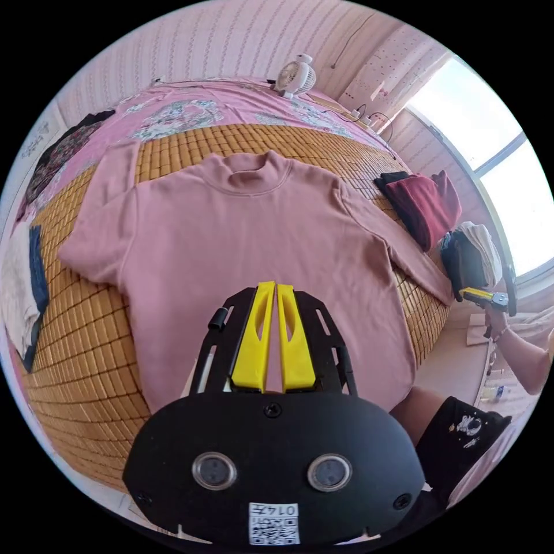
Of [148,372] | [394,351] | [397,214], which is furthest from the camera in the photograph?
[397,214]

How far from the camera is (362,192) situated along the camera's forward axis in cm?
37.2

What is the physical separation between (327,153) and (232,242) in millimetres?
415

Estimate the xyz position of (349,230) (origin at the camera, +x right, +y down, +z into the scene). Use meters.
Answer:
(0.140, -0.105, 0.303)

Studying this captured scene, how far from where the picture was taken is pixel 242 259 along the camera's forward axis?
22.4 centimetres

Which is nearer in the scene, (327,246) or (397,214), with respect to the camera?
(327,246)

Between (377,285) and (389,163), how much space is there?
729mm

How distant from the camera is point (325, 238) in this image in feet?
0.910

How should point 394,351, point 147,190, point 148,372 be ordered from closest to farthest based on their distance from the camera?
point 148,372, point 147,190, point 394,351

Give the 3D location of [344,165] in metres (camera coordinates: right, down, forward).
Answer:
(0.192, -0.346, 0.388)

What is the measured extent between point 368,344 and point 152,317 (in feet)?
1.083

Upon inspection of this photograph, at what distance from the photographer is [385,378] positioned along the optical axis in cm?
23.4

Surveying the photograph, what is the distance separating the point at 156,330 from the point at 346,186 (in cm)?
45.1

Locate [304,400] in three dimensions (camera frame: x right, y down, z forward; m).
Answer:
(0.009, 0.042, 0.048)

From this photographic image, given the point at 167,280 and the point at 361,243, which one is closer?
the point at 167,280

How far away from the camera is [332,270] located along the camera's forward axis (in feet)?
0.860

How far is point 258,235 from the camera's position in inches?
9.48

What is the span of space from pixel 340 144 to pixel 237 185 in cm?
48.3

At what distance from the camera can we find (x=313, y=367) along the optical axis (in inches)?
2.56

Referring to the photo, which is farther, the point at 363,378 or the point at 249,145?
the point at 249,145

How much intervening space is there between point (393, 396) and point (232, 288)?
14.42 inches

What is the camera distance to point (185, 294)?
0.189 m

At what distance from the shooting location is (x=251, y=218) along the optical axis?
0.244 m
